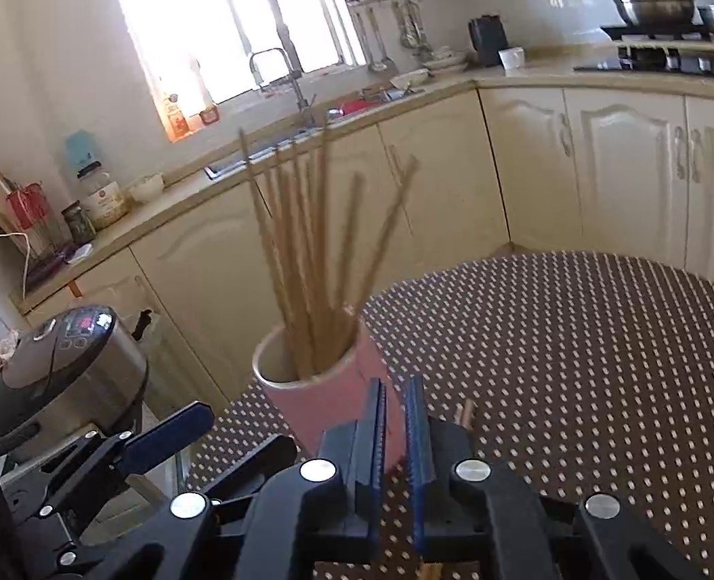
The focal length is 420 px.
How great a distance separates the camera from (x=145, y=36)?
57.20 inches

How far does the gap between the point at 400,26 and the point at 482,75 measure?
0.726 meters

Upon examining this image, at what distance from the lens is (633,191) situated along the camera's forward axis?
102.6cm

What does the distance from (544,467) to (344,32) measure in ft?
6.754

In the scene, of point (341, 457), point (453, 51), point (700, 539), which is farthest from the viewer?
point (453, 51)

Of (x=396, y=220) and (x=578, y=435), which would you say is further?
(x=396, y=220)

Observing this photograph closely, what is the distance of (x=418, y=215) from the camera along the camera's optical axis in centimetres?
151.2

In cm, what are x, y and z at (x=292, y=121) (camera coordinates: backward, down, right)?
(-177.7, -76.1, -29.9)

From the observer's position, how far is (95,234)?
4.383 ft

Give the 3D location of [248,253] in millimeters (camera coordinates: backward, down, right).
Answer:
(-1312, -119, -348)

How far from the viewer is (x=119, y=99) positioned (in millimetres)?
1440

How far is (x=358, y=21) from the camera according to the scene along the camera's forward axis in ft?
5.706

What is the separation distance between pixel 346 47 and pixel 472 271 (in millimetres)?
1774

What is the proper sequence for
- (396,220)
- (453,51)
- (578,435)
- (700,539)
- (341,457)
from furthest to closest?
(453,51) → (396,220) → (578,435) → (700,539) → (341,457)

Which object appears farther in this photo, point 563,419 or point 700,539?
point 563,419

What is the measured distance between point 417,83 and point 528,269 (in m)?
1.476

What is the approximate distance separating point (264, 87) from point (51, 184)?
3.408 ft

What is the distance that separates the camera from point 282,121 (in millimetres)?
1763

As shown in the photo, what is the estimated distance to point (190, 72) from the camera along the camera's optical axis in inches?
63.18

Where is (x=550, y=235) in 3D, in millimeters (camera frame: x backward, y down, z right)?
(-1476, -213, 739)

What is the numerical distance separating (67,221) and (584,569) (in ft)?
5.446

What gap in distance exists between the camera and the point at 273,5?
5.325 feet

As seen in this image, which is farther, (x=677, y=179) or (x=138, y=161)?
(x=138, y=161)
